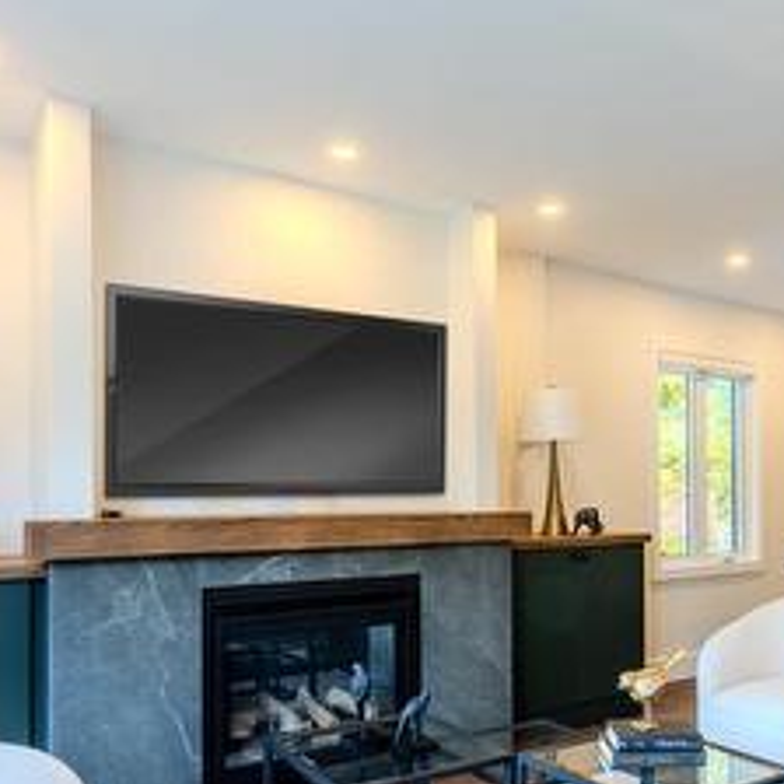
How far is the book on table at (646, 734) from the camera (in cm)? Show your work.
Endpoints: (601, 737), (702, 737)
Actual size ≈ 28.3 cm
Size in pixels = 702 - 601 = 101 px
Focal length ≈ 790 px
Depth = focal length * actual size / size in pixels = 790 * 28.3 / 101 = 221.4 cm
